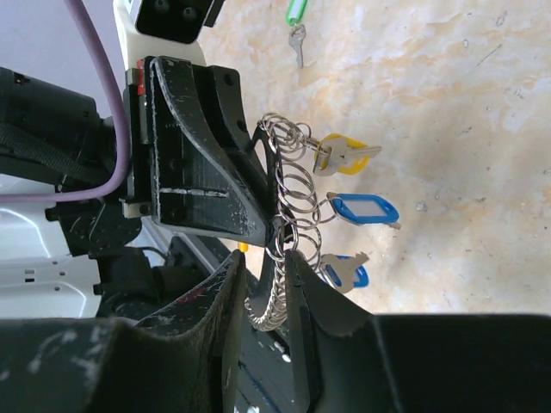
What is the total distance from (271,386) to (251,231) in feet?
0.917

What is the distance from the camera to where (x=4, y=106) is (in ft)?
0.668

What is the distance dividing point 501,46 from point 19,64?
0.637 meters

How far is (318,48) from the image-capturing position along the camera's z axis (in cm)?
36.9

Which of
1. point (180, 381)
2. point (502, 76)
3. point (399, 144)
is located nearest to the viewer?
point (180, 381)

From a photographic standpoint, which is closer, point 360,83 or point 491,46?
point 491,46

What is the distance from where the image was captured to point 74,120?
0.229 meters

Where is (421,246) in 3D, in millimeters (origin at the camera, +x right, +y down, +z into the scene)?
(117, 30, 269)

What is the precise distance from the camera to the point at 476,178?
0.799 feet

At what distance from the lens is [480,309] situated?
0.235 metres

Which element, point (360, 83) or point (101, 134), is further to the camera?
point (360, 83)

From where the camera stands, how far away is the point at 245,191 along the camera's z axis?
0.559ft

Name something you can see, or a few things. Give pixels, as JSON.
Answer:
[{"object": "blue plastic tag", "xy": [363, 209]}]

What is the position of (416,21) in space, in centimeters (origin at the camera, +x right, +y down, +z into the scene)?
(12.1, -16.1, 28.7)

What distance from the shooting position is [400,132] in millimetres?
290

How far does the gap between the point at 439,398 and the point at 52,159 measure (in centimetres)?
26.6

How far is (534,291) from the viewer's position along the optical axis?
0.213 meters

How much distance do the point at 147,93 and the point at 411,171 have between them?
0.209 m
